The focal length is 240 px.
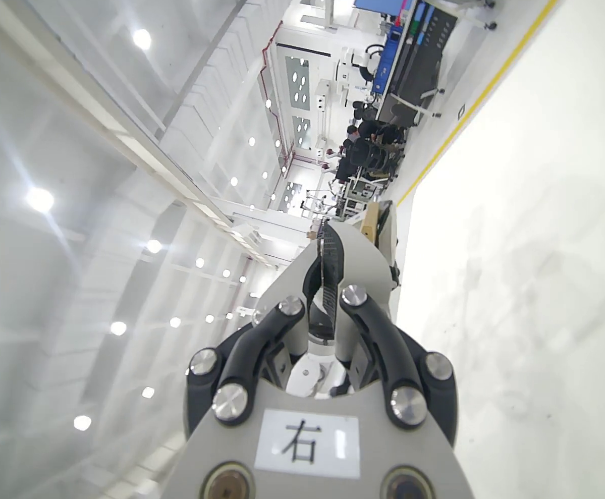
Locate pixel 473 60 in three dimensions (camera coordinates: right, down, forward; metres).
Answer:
(1.646, -1.816, 2.039)

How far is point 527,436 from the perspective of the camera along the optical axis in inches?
6.81

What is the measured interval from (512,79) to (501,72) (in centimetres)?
199.4

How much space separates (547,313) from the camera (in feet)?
0.602

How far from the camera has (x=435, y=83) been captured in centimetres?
306.7

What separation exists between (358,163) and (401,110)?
4.570 feet

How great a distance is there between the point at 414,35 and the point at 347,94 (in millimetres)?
2130

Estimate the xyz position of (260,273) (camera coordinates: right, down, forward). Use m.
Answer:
(-1.223, 0.680, 7.217)

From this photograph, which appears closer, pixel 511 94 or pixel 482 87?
pixel 511 94

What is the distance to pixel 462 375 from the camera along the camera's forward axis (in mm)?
276

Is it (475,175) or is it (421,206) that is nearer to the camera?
(475,175)

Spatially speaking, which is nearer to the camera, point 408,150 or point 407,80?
point 407,80

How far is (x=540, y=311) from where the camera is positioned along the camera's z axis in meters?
0.190

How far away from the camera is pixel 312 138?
6.760 m

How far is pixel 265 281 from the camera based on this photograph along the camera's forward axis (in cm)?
721.4

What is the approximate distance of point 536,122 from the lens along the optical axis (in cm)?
23.2

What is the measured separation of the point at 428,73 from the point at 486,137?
121.84 inches

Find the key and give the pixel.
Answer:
[314, 280]
